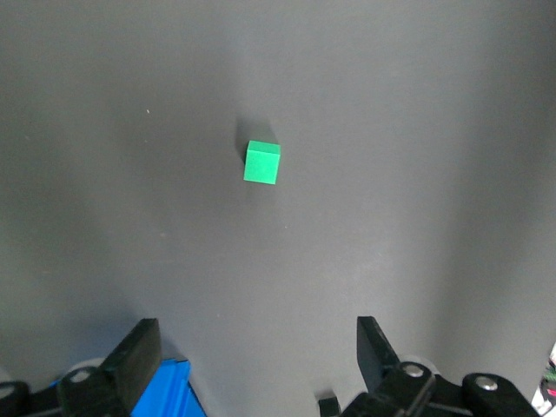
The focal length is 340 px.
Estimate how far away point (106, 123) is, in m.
0.373
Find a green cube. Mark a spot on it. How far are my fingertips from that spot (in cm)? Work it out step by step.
Where the fingertips would meet: at (259, 339), depth ~ 16.4 cm
Green cube: at (263, 155), depth ~ 35.9 cm
Ahead = object depth - fingertip depth = 35.9 - 16.4 = 19.5 cm
Right of the fingertips ~ -0.8 cm
Down from the fingertips ~ -12.2 cm
Distance = sqrt(ahead**2 + right**2 + down**2) = sqrt(19.5**2 + (-0.8)**2 + (-12.2)**2) = 23.0 cm
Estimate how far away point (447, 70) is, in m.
0.349
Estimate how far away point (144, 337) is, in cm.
13.4
